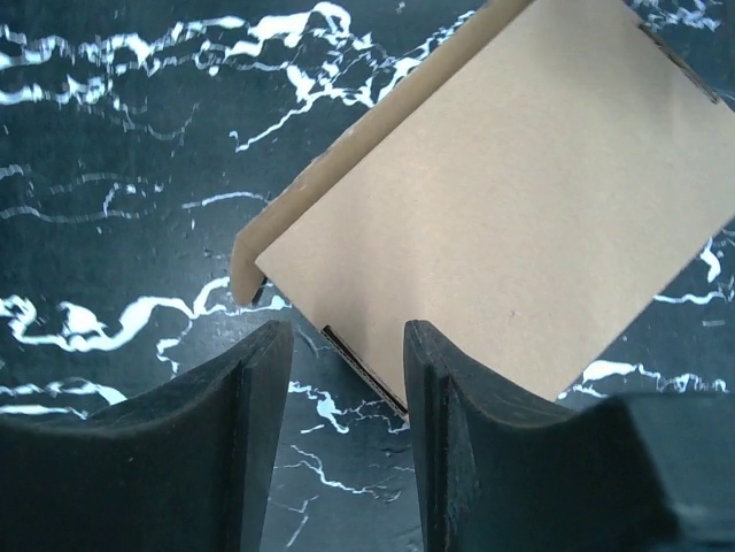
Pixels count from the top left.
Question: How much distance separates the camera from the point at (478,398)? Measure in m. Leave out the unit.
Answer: 0.081

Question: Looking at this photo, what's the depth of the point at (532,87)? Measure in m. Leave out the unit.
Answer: 0.198

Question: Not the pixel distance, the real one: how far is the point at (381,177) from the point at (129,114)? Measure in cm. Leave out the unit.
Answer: 13.7

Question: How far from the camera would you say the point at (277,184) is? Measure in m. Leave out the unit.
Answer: 0.226

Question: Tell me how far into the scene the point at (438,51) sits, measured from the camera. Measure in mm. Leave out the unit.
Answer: 215

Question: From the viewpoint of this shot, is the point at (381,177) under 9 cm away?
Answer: no

